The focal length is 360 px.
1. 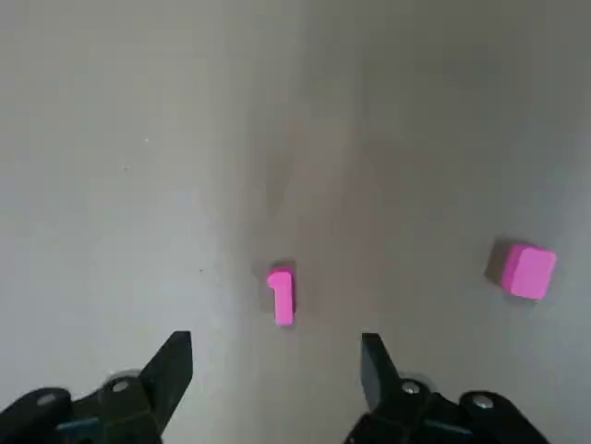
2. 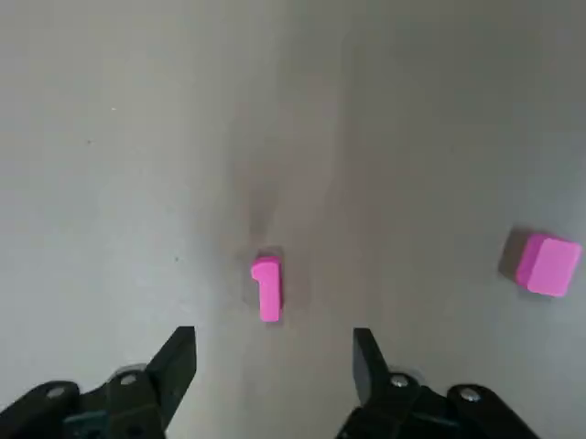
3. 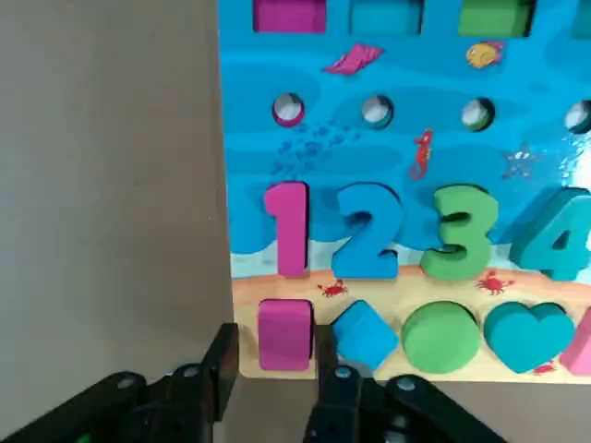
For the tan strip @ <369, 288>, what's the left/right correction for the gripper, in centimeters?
3.9 centimeters to the right.
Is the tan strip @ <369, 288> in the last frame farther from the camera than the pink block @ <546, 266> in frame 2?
No.
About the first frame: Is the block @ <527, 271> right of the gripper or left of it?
Right.
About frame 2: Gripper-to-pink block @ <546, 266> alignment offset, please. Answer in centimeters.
15.0 centimeters to the right, 2.1 centimeters up.
